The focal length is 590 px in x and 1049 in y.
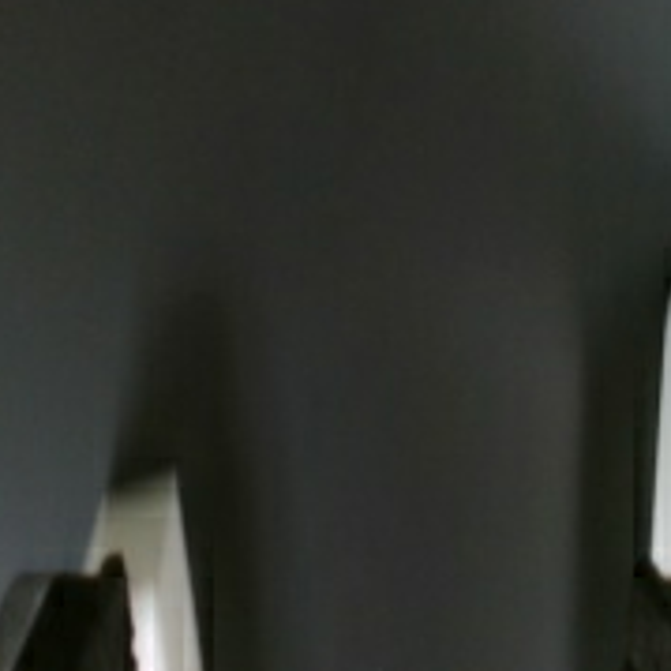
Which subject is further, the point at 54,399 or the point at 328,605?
the point at 328,605

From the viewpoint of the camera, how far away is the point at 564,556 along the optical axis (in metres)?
0.19

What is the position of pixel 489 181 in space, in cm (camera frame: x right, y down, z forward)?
(4.3, -2.4, 16.4)

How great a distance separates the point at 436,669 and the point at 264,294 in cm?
9.1

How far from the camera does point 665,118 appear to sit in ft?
0.54

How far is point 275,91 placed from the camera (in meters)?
0.15

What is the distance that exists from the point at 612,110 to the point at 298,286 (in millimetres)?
92

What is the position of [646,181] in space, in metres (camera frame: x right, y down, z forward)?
(0.089, -0.025, 0.169)

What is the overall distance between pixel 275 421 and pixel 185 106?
56mm

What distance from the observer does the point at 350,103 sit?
0.16 m

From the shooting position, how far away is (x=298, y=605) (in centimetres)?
18.5

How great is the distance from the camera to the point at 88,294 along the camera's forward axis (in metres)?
0.16

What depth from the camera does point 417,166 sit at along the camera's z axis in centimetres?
16.1

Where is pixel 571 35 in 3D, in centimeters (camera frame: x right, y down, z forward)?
(6.4, -4.5, 15.8)

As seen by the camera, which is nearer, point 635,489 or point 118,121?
point 118,121

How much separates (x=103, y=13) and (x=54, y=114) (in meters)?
0.02

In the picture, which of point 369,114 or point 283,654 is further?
point 283,654

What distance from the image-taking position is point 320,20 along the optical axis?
15.1cm

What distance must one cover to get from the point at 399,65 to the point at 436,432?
6.3 centimetres

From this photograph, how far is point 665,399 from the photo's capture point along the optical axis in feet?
0.59

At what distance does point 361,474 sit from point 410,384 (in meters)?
0.02
